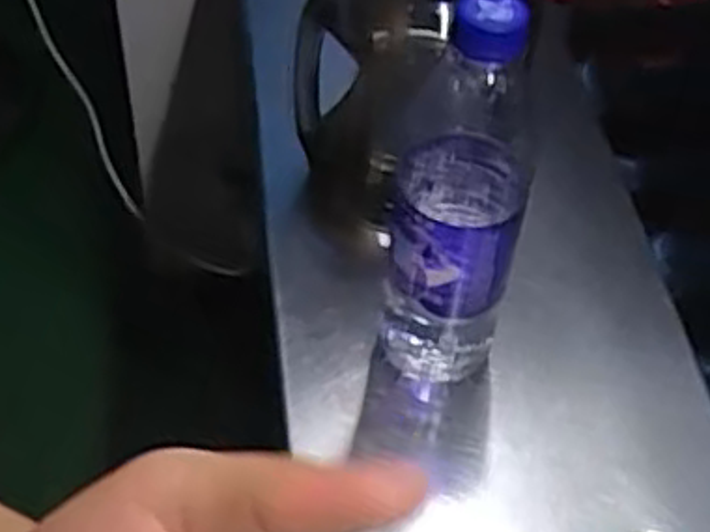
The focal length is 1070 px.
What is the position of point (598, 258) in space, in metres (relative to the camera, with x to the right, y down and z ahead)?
(0.155, -0.005, 0.696)

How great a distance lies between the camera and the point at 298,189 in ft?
2.355

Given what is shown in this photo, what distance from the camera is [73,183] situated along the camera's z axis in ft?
6.799

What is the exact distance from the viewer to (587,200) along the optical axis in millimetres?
736

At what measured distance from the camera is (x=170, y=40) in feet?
4.117

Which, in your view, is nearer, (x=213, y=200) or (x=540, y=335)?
(x=540, y=335)

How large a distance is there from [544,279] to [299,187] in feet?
0.561

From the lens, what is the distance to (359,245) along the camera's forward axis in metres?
0.687

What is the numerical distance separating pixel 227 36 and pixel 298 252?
0.519 m

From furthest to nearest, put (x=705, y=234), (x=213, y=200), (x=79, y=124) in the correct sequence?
(x=79, y=124) → (x=213, y=200) → (x=705, y=234)

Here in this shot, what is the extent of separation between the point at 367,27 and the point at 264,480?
47.4 centimetres

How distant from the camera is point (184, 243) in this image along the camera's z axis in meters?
1.425

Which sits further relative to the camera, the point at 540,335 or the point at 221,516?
the point at 540,335

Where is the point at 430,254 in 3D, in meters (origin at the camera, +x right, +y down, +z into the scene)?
(0.036, -0.005, 0.522)

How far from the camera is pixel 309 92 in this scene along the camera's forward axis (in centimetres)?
67.5

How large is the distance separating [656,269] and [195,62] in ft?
2.324

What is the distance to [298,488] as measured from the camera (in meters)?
0.185

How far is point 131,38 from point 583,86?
26.71 inches

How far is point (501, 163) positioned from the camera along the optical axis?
544 millimetres

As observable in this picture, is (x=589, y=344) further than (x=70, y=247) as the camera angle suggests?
No

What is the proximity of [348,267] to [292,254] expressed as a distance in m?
0.040

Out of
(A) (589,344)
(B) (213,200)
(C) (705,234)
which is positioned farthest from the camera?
(B) (213,200)

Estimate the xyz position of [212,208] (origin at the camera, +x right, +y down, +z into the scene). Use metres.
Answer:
(-0.189, -0.076, 1.406)
